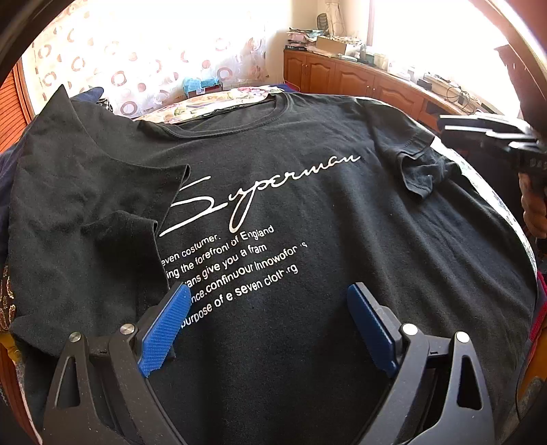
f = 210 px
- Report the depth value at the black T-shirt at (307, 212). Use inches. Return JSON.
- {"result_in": 5.6}
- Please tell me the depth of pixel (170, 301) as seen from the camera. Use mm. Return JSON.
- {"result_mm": 88}
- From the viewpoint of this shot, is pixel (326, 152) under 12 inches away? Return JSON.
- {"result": true}
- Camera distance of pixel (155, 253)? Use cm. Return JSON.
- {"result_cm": 11.2}
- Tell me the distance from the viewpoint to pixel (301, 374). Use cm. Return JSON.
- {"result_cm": 8.2}
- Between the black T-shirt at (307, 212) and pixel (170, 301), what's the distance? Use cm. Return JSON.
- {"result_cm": 10.1}
